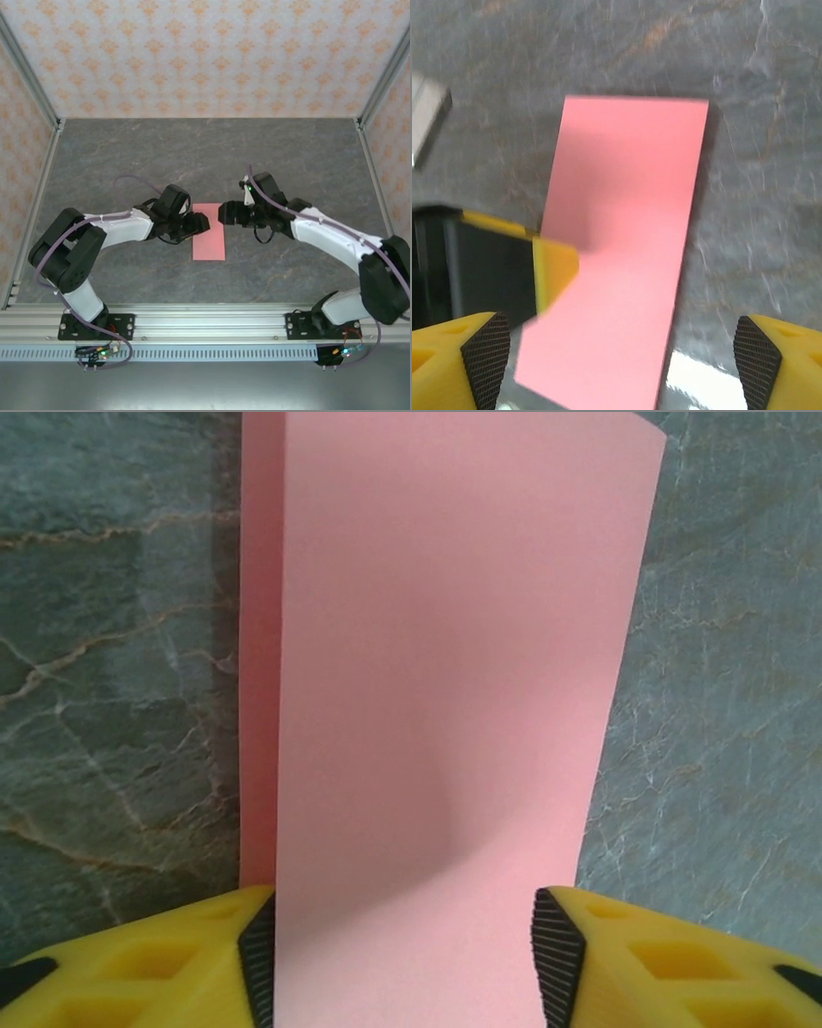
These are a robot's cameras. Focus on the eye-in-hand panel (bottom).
Question: The paper at (449, 668), left or right of the fingertips, and how much?
Answer: right: 0.3 inches

Question: From the wrist camera's point of view, how high or low is the paper at (449, 668) relative to the gripper's aim?
(1) down: 1.4 inches
(2) up: 1.4 inches
Answer: (2)

Question: How far does the hand have to reach forward to get level with the paper at (449, 668)?
(1) 1.1 inches
(2) 0.7 inches
Answer: (1)

